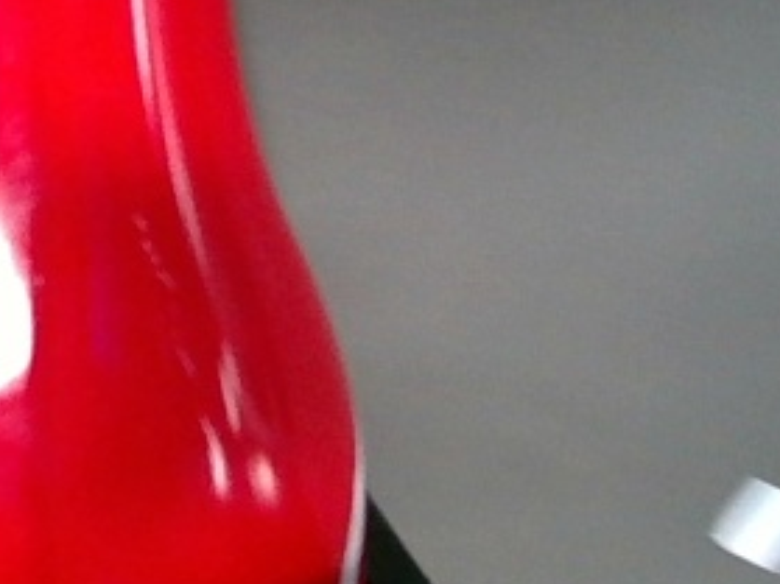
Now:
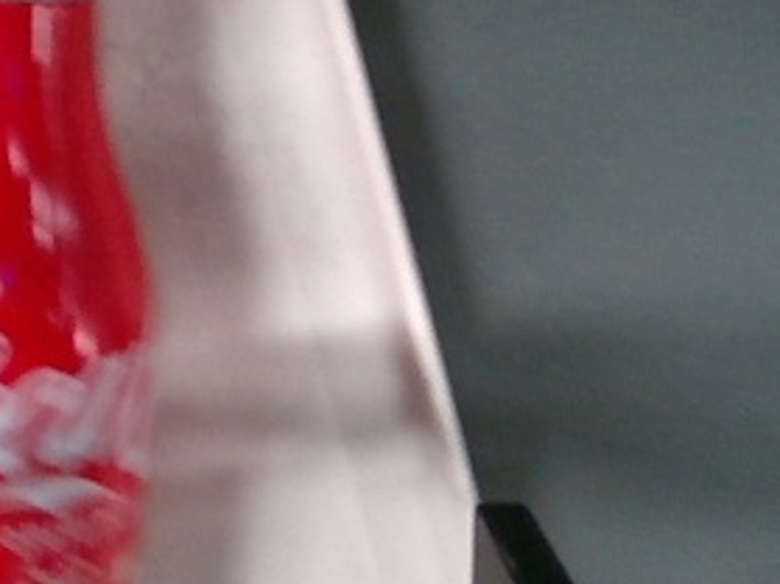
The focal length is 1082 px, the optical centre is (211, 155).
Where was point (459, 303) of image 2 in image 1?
hidden
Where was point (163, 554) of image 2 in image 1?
hidden
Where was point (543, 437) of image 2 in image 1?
hidden
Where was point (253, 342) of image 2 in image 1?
hidden
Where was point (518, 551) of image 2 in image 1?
on the gripper
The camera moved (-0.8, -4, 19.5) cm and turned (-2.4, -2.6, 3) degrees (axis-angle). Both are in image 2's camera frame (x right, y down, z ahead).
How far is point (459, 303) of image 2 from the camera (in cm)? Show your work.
Same point in image 1: hidden, so can't triangulate
Estimated depth ≈ 20.6 cm
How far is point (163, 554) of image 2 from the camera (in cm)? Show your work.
Same point in image 1: hidden, so can't triangulate
Estimated depth ≈ 22.8 cm
